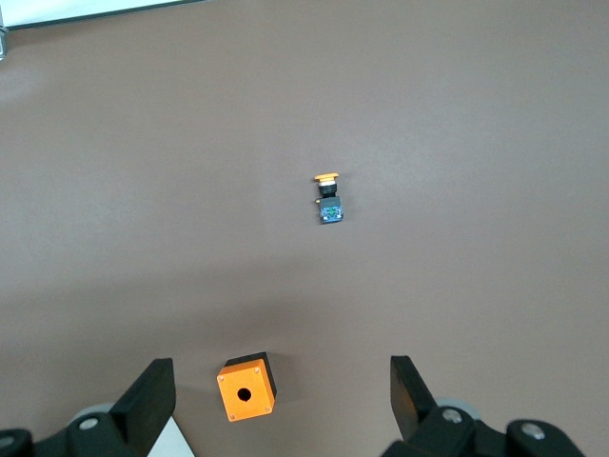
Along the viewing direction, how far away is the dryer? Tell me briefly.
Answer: No dryer in view, so I can't say.
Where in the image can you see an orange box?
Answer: [245, 388]
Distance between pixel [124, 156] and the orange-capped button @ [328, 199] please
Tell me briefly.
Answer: Straight line: 357 mm.
